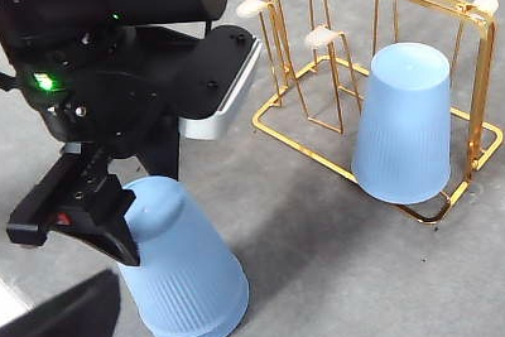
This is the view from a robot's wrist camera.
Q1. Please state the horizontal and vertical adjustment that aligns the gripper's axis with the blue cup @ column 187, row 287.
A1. left by 9.6 centimetres / down by 15.6 centimetres

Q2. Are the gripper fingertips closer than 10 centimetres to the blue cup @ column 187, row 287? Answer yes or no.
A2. no

